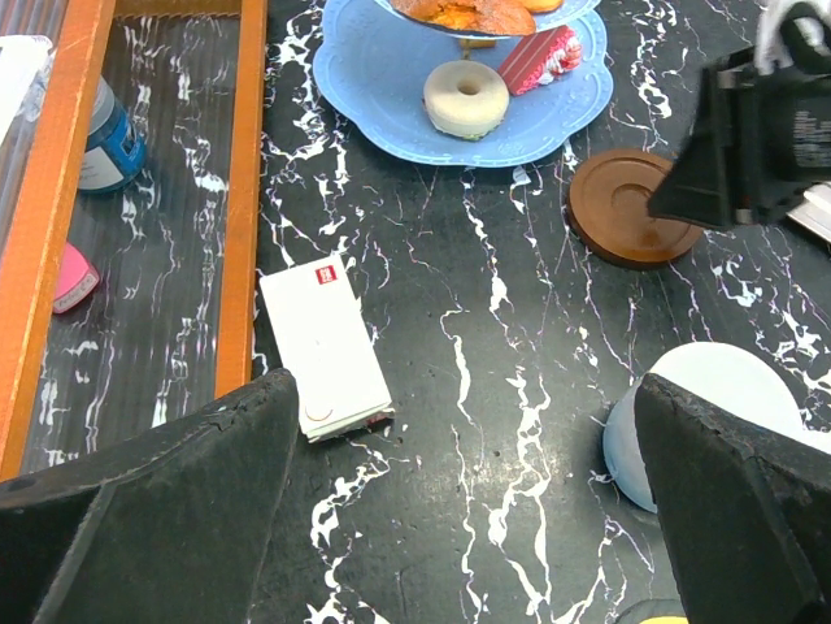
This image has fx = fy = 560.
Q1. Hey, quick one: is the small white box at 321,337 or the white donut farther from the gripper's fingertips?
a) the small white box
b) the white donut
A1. b

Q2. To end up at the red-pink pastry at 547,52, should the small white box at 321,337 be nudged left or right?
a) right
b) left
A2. a

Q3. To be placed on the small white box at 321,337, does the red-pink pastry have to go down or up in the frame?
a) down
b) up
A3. a

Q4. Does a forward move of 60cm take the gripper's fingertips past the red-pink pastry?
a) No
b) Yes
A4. b

